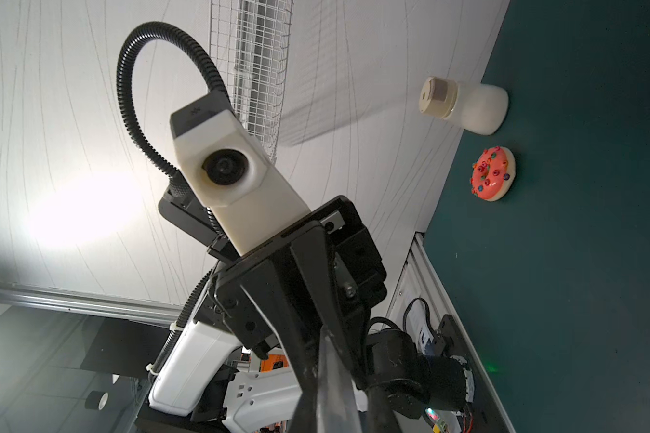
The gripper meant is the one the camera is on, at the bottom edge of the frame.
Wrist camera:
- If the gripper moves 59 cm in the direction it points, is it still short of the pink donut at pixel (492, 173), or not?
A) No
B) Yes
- A
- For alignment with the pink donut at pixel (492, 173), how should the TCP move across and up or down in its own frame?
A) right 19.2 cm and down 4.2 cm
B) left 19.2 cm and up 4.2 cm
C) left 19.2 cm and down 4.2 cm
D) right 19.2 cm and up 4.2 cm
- A
